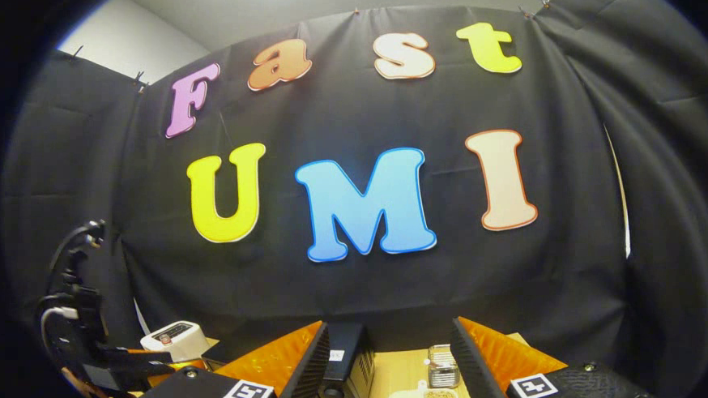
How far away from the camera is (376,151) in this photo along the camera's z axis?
663mm

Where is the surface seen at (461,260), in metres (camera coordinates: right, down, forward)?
(0.278, 0.181, 0.615)

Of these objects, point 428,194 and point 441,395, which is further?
point 428,194

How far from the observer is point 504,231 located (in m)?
0.596

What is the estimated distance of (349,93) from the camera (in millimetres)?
682

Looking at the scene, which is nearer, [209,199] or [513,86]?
[513,86]

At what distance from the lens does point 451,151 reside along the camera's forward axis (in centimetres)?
62.8

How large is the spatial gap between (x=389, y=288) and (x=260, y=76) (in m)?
0.852

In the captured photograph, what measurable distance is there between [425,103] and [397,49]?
0.241 metres

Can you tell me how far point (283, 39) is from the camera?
0.748 m

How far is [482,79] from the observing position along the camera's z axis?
0.615 m

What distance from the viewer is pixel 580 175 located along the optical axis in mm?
540

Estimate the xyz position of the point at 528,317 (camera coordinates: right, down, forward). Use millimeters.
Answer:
(513, 395, 563)

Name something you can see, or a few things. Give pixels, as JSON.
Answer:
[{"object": "little wire basket", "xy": [443, 366]}]

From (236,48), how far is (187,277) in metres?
0.986

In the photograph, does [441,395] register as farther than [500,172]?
No

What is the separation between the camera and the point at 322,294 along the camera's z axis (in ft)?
2.226

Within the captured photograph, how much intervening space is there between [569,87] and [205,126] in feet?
3.995
